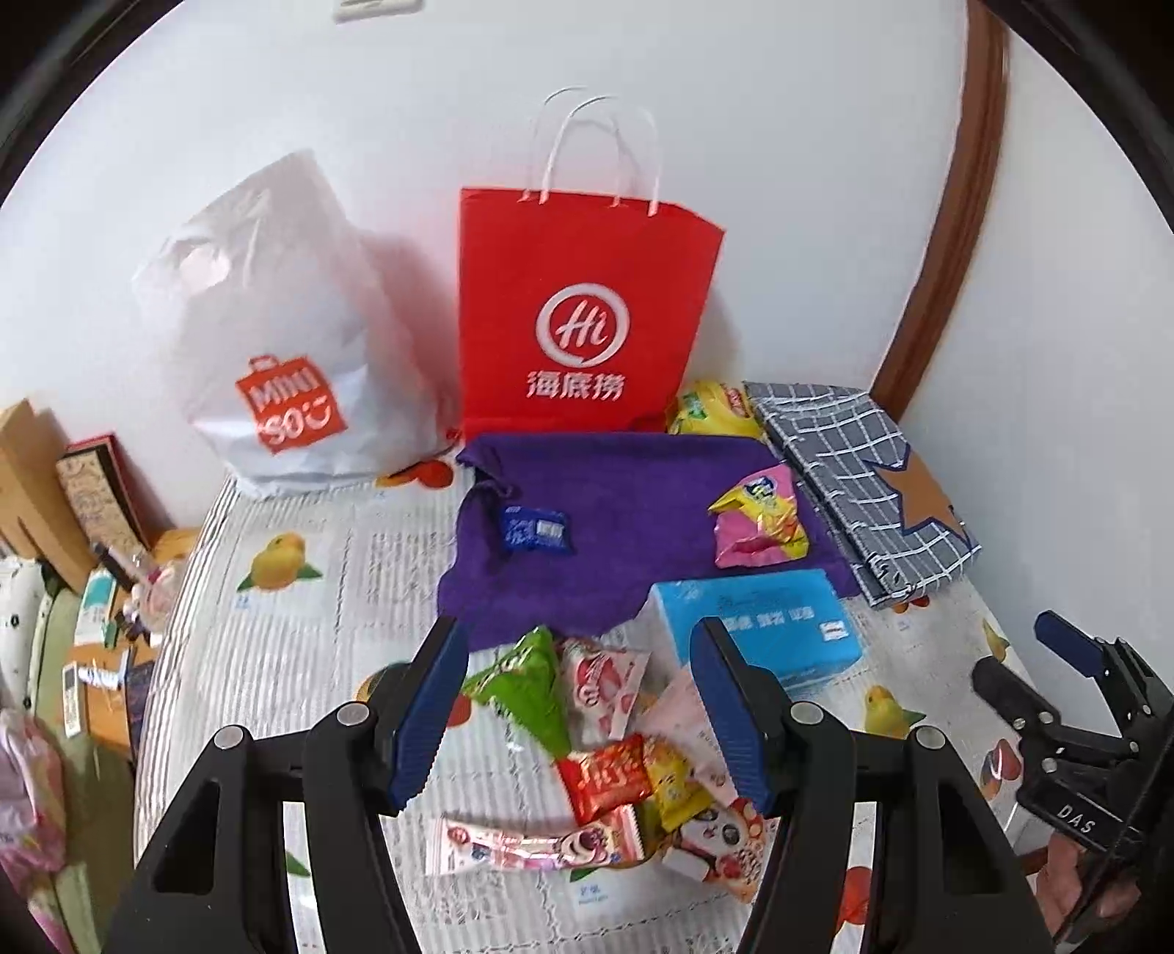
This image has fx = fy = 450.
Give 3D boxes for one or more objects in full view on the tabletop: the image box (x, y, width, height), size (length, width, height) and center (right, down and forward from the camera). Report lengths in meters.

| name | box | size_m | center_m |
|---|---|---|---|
| pink snack bar | [426, 806, 220, 69] | [0.124, 0.035, 0.025] | [-0.028, 0.206, 0.189] |
| green snack bag | [462, 627, 110, 132] | [0.068, 0.065, 0.057] | [-0.027, 0.132, 0.255] |

